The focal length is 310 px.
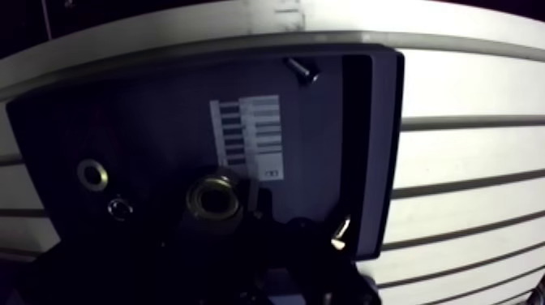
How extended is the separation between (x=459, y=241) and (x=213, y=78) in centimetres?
23.1

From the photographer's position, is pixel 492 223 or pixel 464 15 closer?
pixel 464 15

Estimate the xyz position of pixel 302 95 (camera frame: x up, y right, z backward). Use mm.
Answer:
(33, 17, -155)

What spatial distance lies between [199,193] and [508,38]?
0.217 meters

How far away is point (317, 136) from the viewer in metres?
0.167

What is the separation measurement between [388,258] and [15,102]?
277 mm

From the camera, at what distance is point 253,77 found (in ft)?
0.495

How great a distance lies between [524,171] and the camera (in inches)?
7.48

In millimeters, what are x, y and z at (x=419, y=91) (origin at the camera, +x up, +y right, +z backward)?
(40, 87, -161)

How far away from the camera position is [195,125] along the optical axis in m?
0.162

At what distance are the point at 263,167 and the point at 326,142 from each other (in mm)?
38

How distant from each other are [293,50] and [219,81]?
43 mm

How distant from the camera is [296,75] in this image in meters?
0.150

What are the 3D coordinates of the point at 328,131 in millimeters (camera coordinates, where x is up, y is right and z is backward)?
(16, 32, -165)

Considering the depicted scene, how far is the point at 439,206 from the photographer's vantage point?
0.202m

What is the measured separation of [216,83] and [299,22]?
5.3 centimetres

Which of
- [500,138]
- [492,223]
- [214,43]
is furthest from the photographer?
[492,223]

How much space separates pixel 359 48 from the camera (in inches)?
5.03

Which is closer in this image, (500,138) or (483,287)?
(500,138)

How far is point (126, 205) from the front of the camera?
17.4 cm

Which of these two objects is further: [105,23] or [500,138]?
[500,138]

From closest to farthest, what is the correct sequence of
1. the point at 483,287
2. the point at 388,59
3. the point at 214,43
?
the point at 388,59 < the point at 214,43 < the point at 483,287

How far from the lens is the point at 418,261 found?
0.230m
